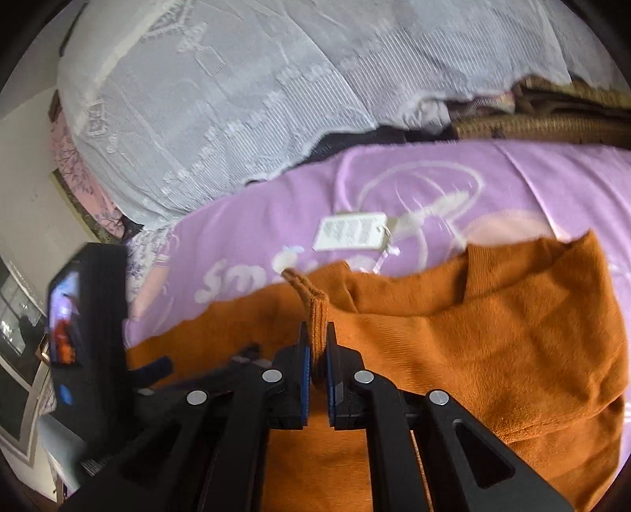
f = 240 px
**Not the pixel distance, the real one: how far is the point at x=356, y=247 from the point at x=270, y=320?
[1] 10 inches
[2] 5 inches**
[2]

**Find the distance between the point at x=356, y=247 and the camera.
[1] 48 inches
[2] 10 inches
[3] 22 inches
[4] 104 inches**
[2]

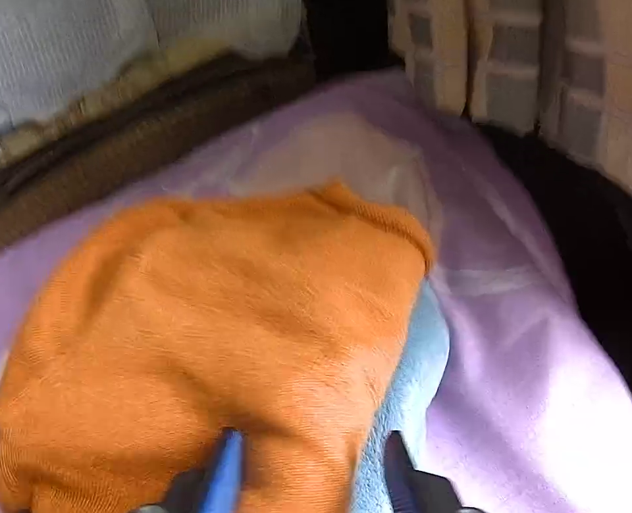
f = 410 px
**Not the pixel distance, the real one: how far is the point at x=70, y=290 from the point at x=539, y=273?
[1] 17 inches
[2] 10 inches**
[2]

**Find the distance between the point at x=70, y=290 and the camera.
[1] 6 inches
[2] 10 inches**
[1]

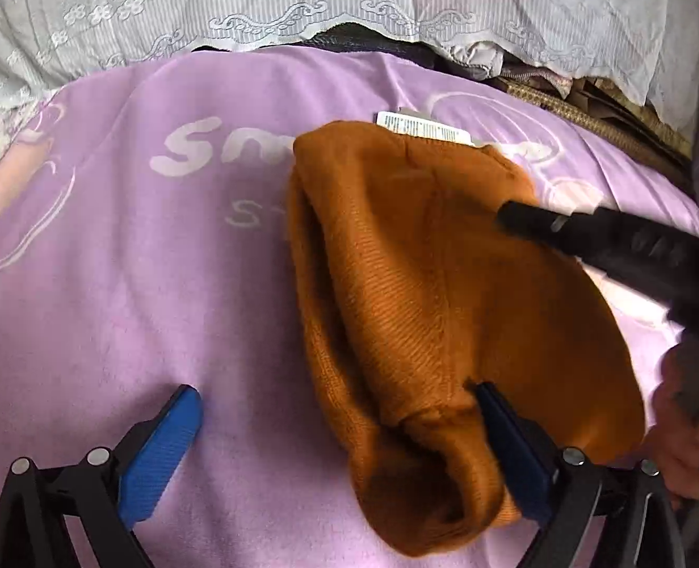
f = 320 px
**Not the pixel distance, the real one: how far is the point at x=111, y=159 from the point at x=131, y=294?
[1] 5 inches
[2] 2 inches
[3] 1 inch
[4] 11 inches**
[1]

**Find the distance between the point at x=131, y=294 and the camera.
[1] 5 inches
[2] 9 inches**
[1]

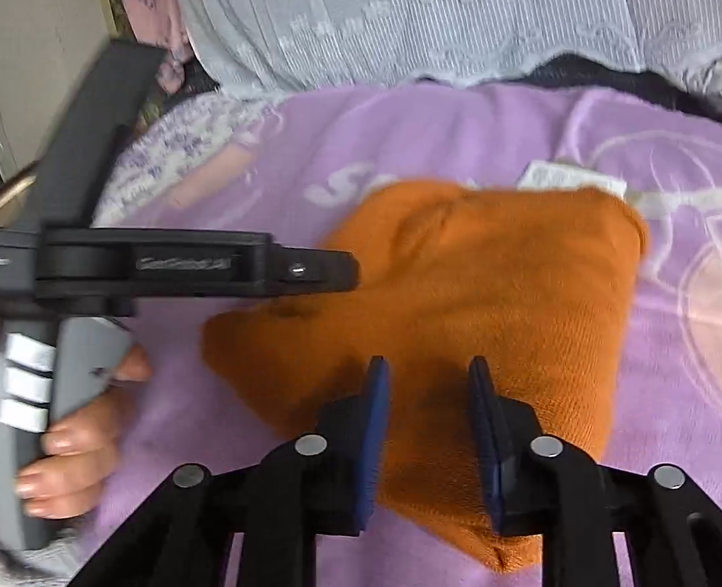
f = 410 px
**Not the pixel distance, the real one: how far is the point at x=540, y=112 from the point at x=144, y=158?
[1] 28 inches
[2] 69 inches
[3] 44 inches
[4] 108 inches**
[1]

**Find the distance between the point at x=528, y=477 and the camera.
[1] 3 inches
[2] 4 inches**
[1]

